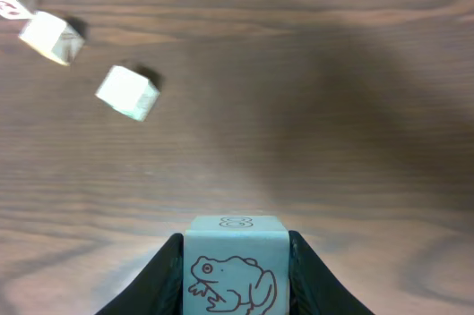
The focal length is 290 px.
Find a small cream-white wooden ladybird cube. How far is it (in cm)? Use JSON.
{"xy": [47, 34], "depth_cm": 24.7}
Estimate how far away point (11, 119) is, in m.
0.270
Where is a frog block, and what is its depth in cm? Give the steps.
Location: (237, 246)
Edges: (184, 265), (288, 265)
Size in pixels = 288 − 184 = 104 px
Physical size ≈ 2.8 cm
Distance = focal length × physical size / size in pixels = 290 × 2.8 / 104 = 7.8 cm
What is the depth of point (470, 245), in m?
0.216
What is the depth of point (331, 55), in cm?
25.7
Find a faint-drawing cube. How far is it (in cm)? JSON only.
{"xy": [13, 5], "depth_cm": 27.4}
